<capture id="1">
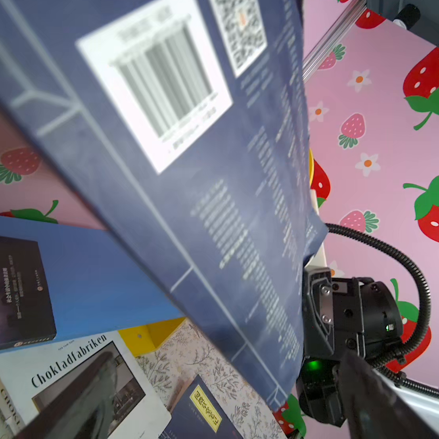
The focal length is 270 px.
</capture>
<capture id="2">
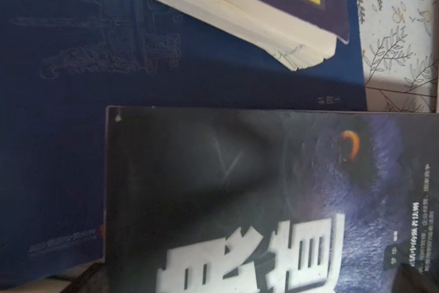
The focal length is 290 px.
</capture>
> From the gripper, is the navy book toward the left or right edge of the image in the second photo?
left
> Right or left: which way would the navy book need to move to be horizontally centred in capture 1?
right
